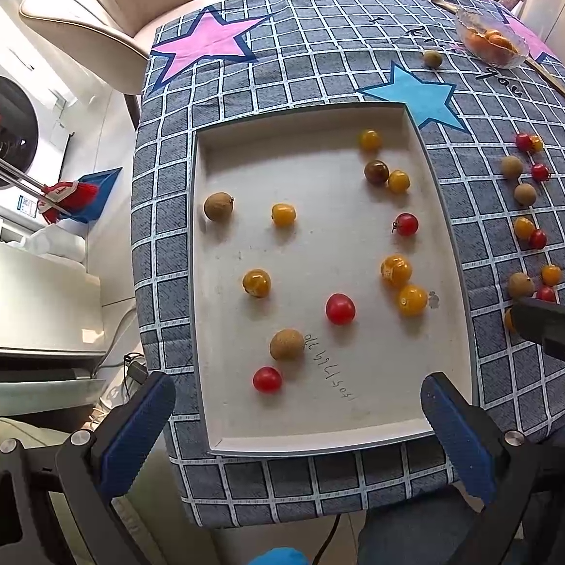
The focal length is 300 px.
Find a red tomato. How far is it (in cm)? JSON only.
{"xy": [339, 308], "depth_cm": 21.7}
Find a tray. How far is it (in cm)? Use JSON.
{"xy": [301, 157], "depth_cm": 26.5}
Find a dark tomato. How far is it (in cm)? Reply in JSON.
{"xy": [406, 224], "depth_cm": 22.9}
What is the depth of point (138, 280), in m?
0.26
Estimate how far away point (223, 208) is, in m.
0.24
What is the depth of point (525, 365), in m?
0.21
